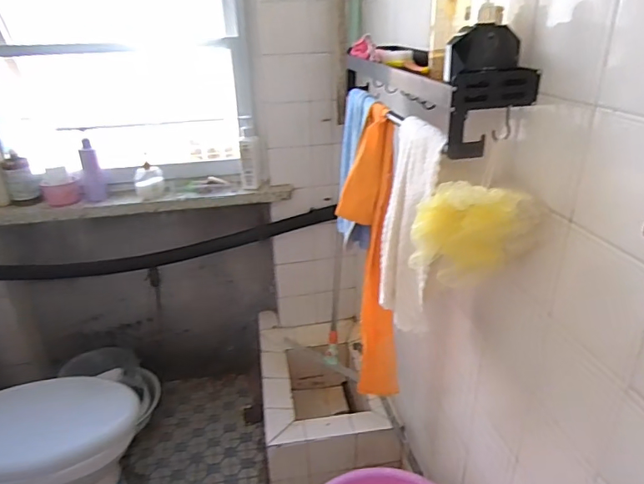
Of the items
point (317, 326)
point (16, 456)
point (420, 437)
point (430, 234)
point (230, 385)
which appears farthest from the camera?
point (230, 385)

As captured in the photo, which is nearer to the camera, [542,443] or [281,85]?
[542,443]

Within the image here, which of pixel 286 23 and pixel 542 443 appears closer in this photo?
pixel 542 443

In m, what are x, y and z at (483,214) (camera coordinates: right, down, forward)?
(0.222, -0.038, 0.646)

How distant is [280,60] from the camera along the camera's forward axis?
5.244 feet

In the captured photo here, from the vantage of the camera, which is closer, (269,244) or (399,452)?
(399,452)

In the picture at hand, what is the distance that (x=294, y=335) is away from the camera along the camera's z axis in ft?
6.408

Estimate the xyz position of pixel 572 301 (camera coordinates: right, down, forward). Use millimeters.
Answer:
(350, 83, 658)

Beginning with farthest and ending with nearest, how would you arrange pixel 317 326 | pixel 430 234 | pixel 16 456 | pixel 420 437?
pixel 317 326, pixel 16 456, pixel 420 437, pixel 430 234

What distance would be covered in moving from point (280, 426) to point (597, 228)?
124.1cm

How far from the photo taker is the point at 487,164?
0.703m

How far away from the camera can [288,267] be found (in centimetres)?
192.3

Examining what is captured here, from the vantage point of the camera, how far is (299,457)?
1.496 metres

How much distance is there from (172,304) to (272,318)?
0.477 m

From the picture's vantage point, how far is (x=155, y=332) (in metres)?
2.275

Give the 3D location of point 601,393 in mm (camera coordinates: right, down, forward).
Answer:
(367, 199, 619)

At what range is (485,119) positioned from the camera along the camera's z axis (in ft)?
2.567

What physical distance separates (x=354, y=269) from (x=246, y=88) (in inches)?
29.92

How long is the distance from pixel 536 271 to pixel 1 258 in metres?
2.324

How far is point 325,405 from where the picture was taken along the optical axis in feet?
6.741

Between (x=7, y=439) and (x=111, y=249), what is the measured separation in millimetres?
815

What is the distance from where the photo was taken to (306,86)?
162.8cm

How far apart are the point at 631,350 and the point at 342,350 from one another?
4.355ft
